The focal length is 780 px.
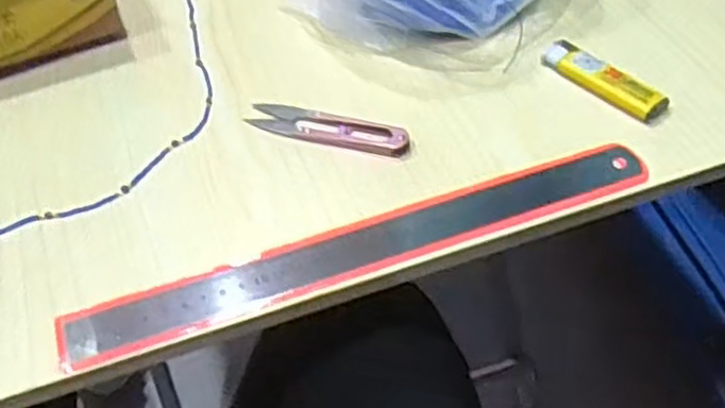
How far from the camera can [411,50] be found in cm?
52.1

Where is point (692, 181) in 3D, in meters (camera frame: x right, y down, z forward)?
(0.188, -0.013, 0.441)

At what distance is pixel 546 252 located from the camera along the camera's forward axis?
2.806 ft

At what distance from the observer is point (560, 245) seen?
2.792 ft

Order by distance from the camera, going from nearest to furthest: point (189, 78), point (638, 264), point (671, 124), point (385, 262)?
point (385, 262) → point (671, 124) → point (189, 78) → point (638, 264)

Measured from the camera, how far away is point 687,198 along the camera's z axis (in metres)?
0.835

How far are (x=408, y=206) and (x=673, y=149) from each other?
15.8cm

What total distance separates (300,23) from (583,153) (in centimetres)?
21.7

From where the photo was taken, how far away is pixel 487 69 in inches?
19.86

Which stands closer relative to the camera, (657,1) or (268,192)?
(268,192)

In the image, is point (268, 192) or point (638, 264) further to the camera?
point (638, 264)

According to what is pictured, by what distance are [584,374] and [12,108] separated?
0.631m

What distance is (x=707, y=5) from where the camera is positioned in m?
0.543

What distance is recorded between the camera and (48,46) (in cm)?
51.9

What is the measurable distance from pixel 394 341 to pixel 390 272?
0.175 ft

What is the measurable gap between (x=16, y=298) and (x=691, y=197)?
691 mm

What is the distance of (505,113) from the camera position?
475 mm

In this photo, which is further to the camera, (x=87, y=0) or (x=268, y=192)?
(x=87, y=0)

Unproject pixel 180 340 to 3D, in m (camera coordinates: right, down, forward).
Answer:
(-0.090, 0.068, 0.383)

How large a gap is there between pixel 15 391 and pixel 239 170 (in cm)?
16.8

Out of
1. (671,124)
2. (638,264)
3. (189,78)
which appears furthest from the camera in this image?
(638,264)

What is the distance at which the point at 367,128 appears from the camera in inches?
18.31

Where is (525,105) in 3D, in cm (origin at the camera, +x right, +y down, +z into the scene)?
(10.0, -6.1, 47.8)
